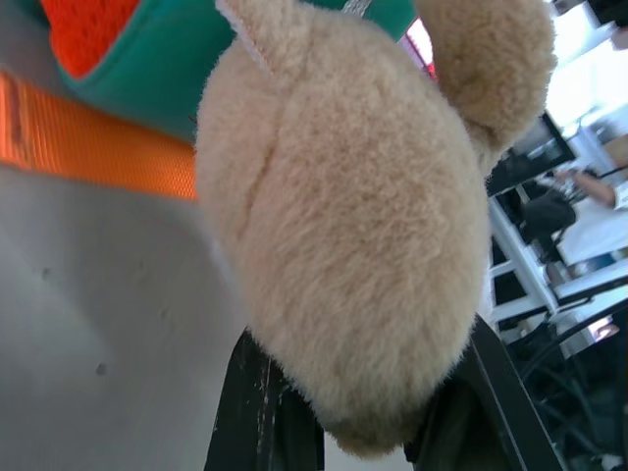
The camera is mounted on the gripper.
Give an estimate of the distance between the spot at pixel (23, 328) and the tan plush toy located at (353, 245). Answer in centimetres. Leave out the unit.

7.4

